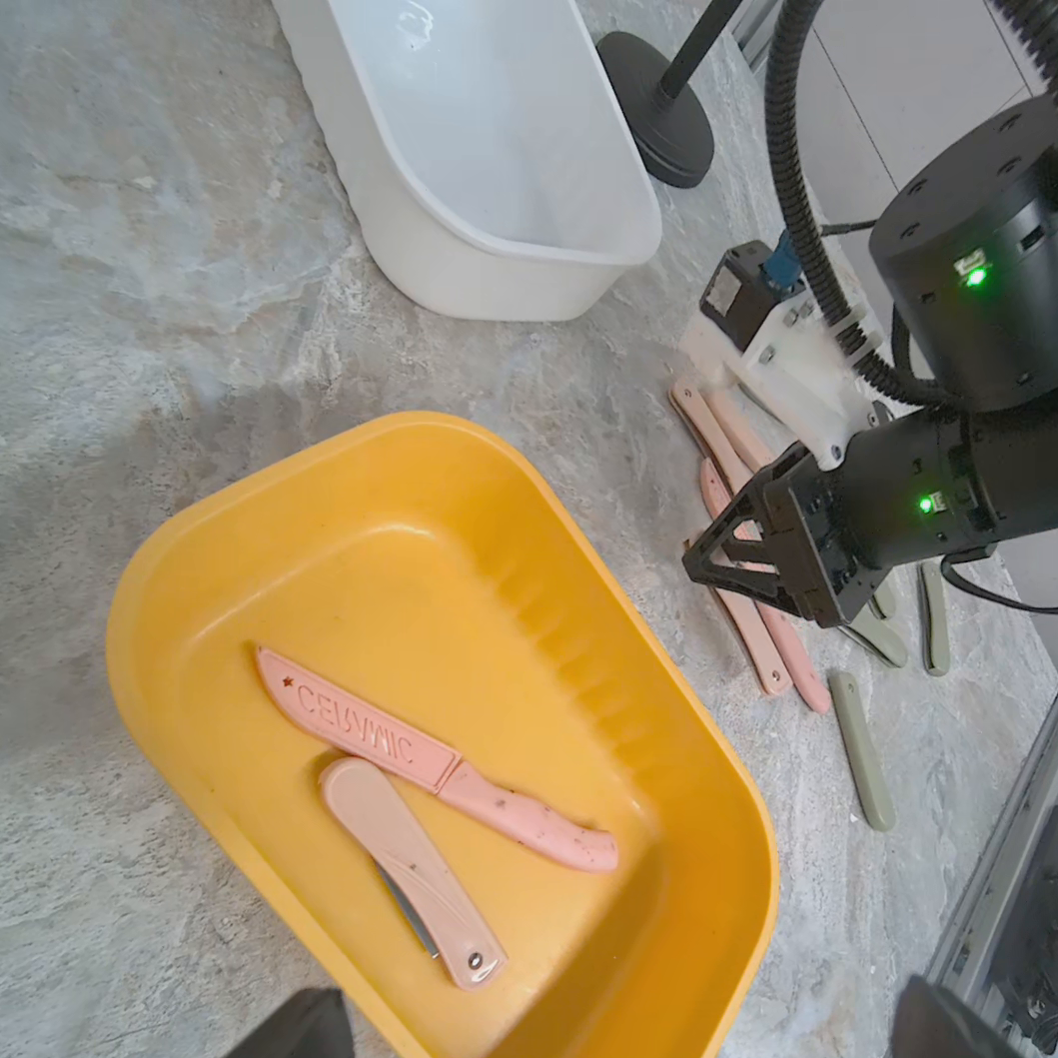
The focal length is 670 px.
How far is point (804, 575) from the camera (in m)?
0.286
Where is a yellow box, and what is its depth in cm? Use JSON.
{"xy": [397, 555], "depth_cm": 28.9}
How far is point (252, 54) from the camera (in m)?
0.327
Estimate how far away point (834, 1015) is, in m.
0.369
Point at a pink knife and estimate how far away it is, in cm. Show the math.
Position in the image: (317, 705)
Opposite edges: (261, 675), (614, 868)
Size in pixels = sqrt((614 - 261)^2 + (868 - 675)^2) = 402 px
Actual size: about 16.3 cm
Depth = focal length * actual size / size in pixels = 670 * 16.3 / 402 = 27.2 cm
